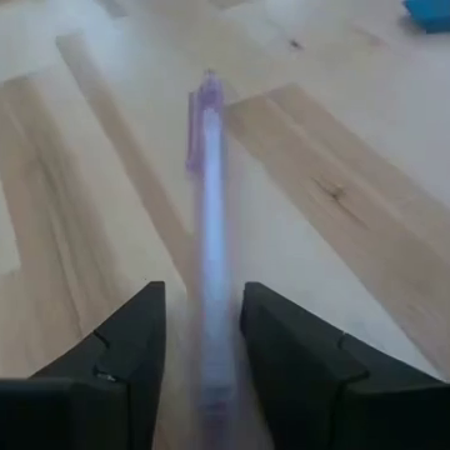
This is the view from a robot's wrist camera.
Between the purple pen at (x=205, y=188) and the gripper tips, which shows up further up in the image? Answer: The purple pen at (x=205, y=188).
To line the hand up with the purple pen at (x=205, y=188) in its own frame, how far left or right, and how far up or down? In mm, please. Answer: Right 2 mm, then up 20 mm.
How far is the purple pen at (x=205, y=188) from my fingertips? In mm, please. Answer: About 42 mm.
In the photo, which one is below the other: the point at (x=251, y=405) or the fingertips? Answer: The point at (x=251, y=405).
